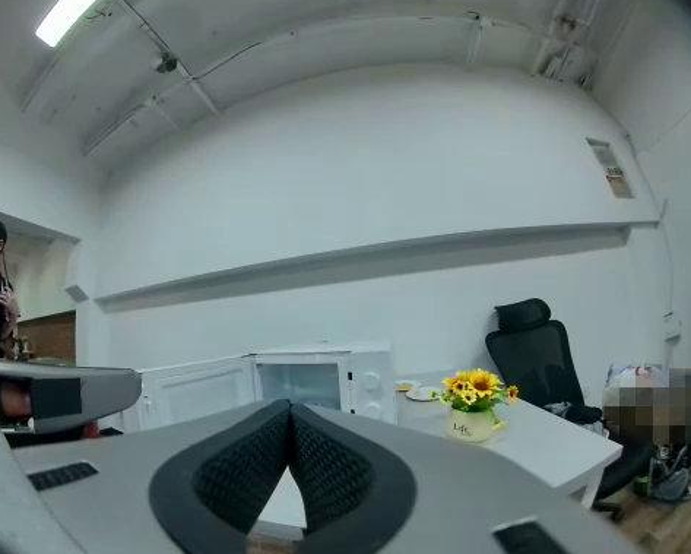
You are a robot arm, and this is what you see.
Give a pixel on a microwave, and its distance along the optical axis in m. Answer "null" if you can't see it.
(320, 379), 0.83 meters
